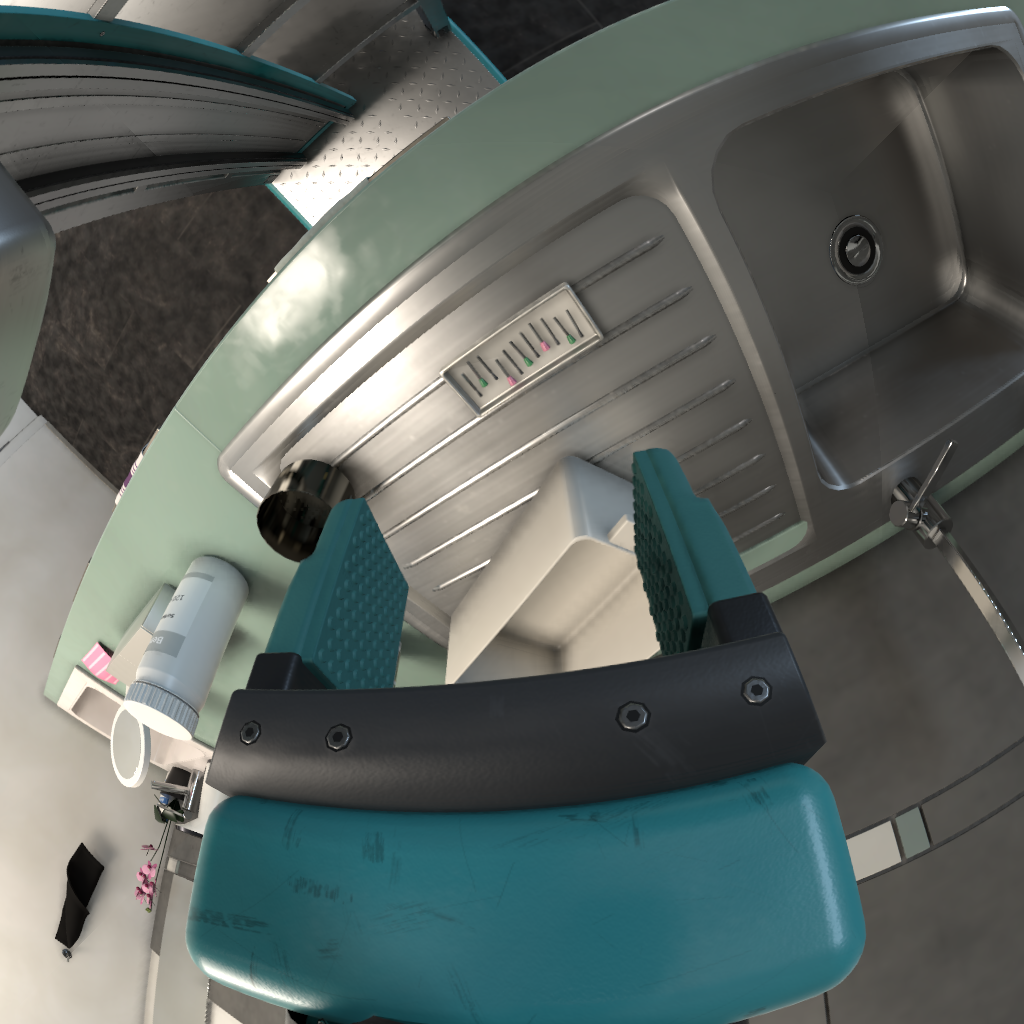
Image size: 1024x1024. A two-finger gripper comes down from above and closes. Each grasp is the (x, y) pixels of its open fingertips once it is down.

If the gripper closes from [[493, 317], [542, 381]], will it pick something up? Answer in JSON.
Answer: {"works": true}

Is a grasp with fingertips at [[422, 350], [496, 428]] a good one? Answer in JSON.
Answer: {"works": false, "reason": "off_balance"}

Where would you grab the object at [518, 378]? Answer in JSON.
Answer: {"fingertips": [[490, 312], [547, 385]]}

